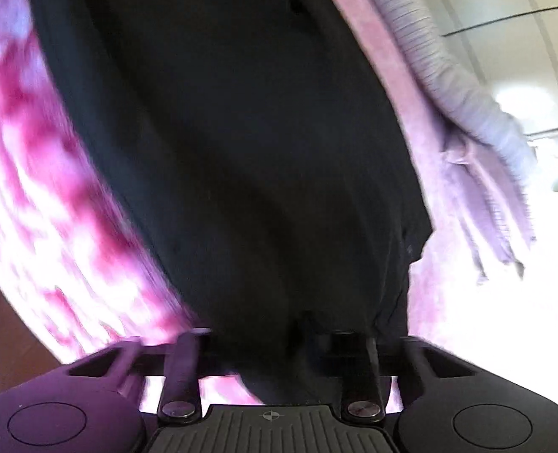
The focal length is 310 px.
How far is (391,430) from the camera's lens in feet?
0.167

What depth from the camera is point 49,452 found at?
0.033 meters

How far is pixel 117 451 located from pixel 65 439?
0.038 feet

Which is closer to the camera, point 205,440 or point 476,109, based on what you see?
point 205,440

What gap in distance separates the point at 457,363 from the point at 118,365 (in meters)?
0.093

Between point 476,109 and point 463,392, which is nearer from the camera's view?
point 463,392

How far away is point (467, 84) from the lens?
63.5cm

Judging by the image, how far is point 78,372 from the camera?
0.064 m

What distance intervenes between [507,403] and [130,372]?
9.4 centimetres

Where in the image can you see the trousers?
[238,140]

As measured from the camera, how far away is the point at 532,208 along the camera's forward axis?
2.337 feet

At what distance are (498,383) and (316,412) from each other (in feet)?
0.154

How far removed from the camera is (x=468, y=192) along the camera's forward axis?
72.4 centimetres

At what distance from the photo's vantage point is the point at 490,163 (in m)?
0.682

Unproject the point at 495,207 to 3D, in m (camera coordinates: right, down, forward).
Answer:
(0.592, -0.059, 0.704)

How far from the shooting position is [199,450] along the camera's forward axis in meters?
0.043

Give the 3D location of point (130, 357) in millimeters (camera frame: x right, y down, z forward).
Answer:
(-42, 37, 75)
